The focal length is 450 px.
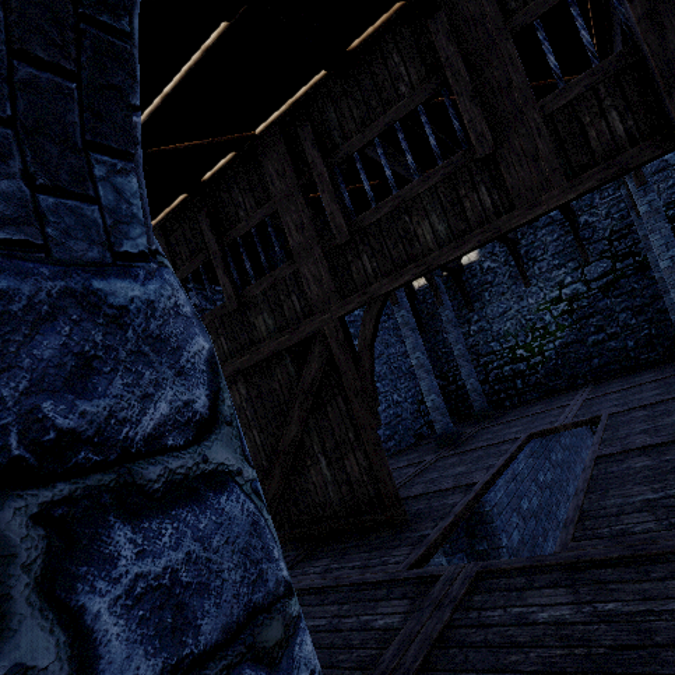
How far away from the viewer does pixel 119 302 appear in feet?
4.47

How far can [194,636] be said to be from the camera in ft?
3.72

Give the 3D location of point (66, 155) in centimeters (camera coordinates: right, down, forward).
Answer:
(-75, -50, 138)

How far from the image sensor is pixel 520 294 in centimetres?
1592

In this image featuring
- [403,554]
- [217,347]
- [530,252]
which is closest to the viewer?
[403,554]

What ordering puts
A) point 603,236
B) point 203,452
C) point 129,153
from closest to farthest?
1. point 203,452
2. point 129,153
3. point 603,236

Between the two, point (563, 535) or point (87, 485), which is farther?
point (563, 535)

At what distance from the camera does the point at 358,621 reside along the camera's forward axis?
3.67 m

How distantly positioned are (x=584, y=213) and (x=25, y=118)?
16553mm

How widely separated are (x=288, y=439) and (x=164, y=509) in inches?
225

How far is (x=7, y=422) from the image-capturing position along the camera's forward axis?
1.04 m

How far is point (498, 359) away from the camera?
16471mm

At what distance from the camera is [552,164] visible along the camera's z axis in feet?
14.9

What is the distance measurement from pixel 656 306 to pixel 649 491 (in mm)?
11647

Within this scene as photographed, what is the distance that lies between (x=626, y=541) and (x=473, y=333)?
46.7 feet

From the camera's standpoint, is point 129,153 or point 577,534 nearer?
point 129,153

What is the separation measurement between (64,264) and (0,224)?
151 mm

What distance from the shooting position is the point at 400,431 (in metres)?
15.0

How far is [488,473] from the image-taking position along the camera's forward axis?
7014 mm

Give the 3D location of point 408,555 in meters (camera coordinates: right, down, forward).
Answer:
(0.81, 2.46, 4.76)

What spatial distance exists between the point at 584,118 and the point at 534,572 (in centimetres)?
427

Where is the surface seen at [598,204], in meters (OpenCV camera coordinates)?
(8.66, -4.33, 14.40)

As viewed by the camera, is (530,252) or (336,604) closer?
(336,604)
